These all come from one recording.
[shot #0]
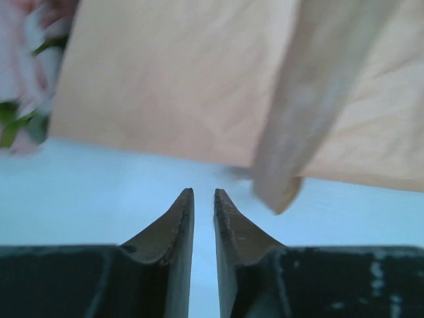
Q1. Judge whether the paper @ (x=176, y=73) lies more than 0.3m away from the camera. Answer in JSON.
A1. {"estimate": false}

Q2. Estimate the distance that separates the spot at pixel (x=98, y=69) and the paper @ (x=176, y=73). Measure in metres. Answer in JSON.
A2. {"estimate_m": 0.04}

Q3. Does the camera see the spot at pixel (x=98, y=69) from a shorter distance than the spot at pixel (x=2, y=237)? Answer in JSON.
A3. {"estimate": true}

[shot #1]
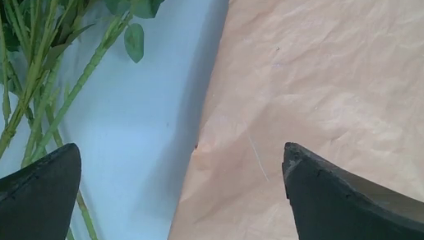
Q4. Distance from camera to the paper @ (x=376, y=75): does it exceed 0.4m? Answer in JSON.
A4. {"estimate": false}

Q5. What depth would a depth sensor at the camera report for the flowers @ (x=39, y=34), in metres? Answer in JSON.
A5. {"estimate_m": 0.25}

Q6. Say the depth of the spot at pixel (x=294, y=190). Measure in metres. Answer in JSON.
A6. {"estimate_m": 0.14}

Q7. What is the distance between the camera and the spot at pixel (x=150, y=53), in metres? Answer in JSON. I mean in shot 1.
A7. {"estimate_m": 0.29}

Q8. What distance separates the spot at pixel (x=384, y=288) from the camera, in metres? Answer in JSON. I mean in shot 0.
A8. {"estimate_m": 0.03}

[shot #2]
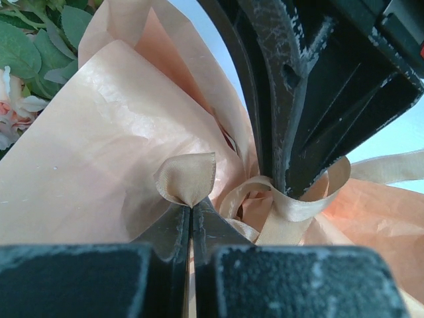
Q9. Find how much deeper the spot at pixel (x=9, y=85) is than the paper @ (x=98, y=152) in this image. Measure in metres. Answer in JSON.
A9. {"estimate_m": 0.07}

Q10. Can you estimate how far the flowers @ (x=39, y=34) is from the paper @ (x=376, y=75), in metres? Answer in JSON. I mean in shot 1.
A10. {"estimate_m": 0.26}

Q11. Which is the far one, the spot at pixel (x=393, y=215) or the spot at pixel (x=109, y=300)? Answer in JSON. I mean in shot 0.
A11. {"estimate": "spot at pixel (x=393, y=215)"}

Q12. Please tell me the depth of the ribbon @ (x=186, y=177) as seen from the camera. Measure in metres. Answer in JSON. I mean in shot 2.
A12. {"estimate_m": 0.11}

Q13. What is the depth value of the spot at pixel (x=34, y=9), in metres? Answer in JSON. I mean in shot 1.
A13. {"estimate_m": 0.24}

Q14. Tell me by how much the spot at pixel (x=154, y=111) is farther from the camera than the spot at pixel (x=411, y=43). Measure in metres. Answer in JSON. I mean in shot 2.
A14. {"estimate_m": 0.04}

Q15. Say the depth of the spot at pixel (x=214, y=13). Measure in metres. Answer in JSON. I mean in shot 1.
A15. {"estimate_m": 0.29}

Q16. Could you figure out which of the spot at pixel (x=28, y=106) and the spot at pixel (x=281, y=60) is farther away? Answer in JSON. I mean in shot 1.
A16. {"estimate": "spot at pixel (x=281, y=60)"}

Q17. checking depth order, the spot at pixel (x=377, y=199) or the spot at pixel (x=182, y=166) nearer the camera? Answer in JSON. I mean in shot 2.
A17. {"estimate": "spot at pixel (x=182, y=166)"}

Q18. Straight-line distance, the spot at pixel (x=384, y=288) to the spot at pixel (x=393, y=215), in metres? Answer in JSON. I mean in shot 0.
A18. {"estimate_m": 0.28}

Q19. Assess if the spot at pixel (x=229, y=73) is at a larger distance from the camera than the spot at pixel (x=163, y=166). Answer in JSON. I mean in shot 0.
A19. {"estimate": false}

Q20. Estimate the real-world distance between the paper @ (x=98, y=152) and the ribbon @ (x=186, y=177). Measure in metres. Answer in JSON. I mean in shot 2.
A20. {"estimate_m": 0.05}

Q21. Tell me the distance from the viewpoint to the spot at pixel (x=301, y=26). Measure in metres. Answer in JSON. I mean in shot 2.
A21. {"estimate_m": 0.09}

